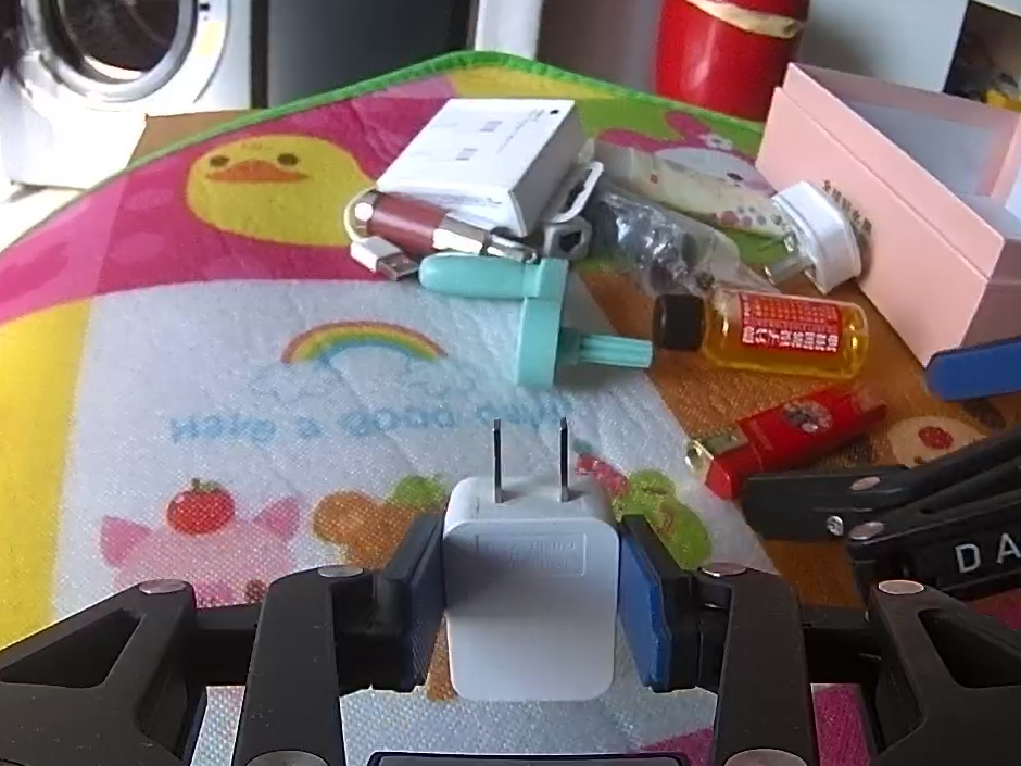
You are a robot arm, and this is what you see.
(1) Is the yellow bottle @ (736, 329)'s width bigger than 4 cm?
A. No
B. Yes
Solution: A
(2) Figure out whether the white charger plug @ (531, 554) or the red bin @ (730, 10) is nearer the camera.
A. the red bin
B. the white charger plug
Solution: B
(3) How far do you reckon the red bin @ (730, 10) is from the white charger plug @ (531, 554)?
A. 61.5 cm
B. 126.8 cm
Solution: B
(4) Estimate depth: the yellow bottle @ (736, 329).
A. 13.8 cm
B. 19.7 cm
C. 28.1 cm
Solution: C
